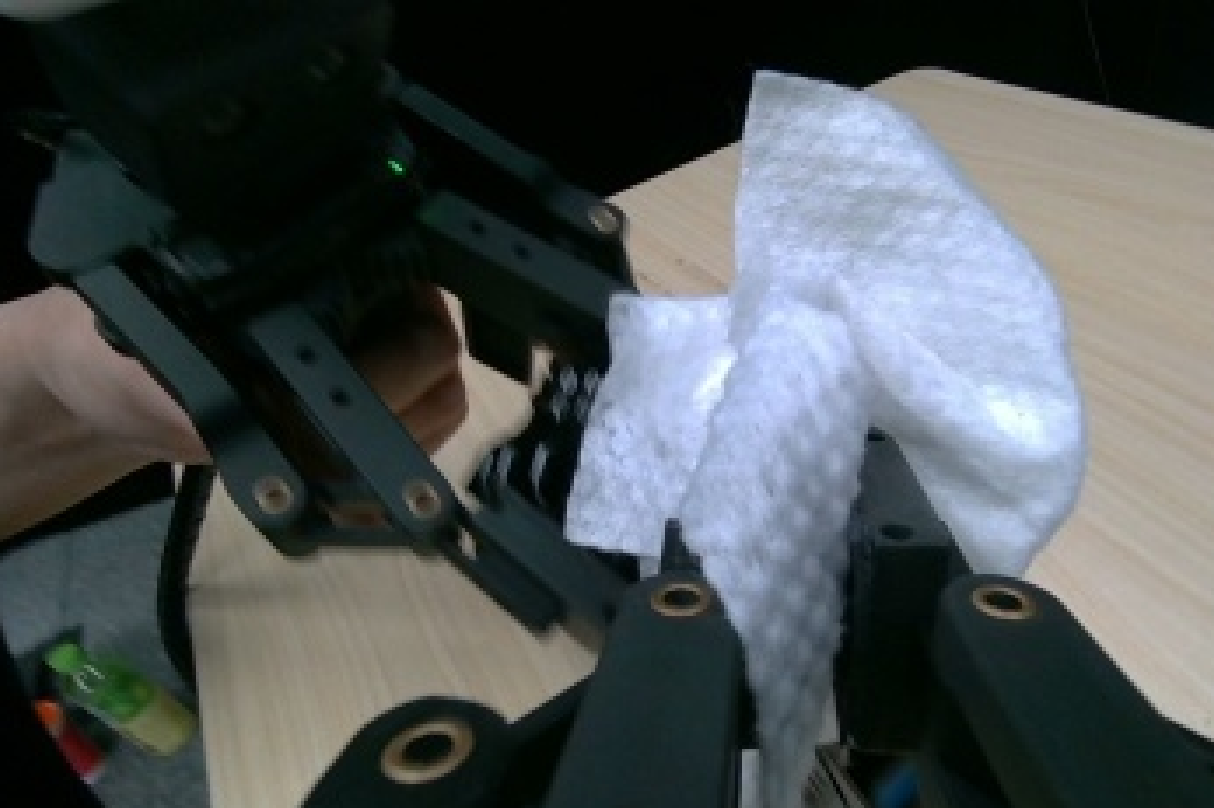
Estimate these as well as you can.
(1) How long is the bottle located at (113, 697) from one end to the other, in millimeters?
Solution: 195 millimeters
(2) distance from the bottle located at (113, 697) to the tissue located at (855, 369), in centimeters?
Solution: 118.0 centimeters
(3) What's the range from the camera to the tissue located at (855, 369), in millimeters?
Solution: 90 millimeters
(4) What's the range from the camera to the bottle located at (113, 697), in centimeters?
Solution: 92.5 centimeters
